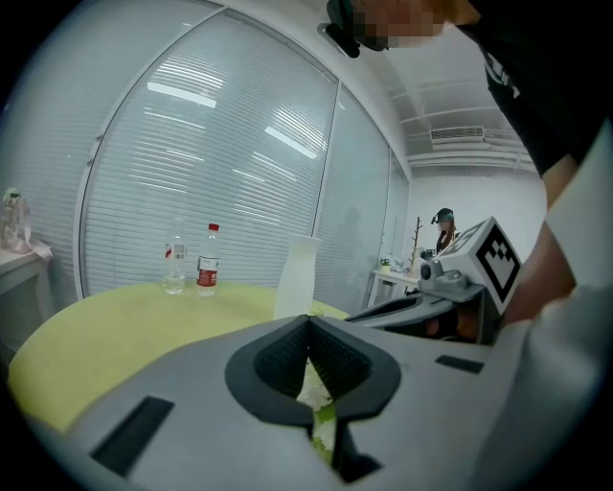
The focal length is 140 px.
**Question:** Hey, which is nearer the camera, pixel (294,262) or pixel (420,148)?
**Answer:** Pixel (294,262), I think.

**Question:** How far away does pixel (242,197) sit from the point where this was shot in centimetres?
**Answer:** Close to 59.9 centimeters.

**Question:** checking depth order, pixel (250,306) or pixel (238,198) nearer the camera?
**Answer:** The closer one is pixel (250,306).

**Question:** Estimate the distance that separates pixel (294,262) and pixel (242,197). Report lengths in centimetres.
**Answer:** Best guess: 46.2 centimeters.

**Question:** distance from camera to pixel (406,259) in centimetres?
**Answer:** Maybe 232.3 centimeters.

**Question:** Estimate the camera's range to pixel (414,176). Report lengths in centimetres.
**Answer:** Somewhere near 234.3 centimeters.

